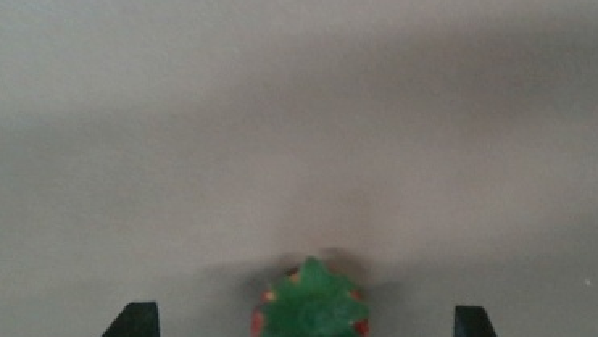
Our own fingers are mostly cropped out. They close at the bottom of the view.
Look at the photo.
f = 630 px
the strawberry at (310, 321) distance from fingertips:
1 cm.
